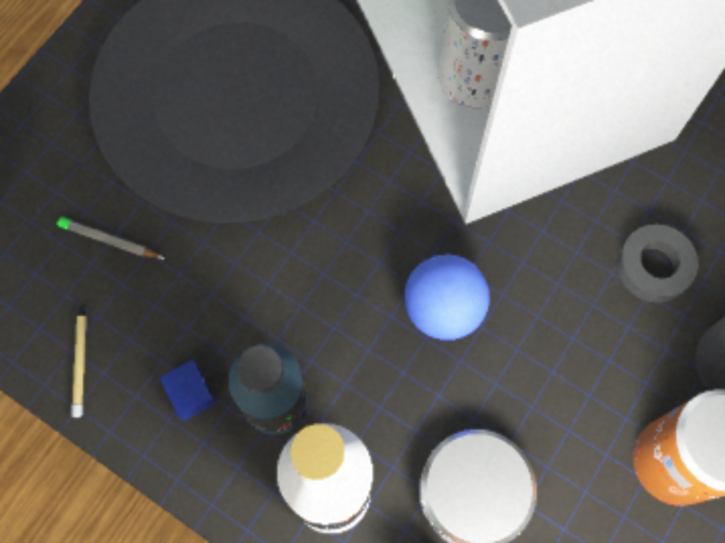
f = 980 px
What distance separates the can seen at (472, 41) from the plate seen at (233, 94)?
Somewhere around 23.0 cm.
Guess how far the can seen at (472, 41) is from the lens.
Estimated at 75.3 cm.
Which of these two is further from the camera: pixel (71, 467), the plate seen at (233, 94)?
Pixel (71, 467) is farther.
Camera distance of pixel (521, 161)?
About 74.1 cm from the camera.
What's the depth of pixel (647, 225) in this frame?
Close to 81.1 cm.
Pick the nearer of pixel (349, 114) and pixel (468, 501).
Pixel (468, 501) is in front.
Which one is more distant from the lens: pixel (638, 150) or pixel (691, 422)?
Pixel (638, 150) sits farther back.
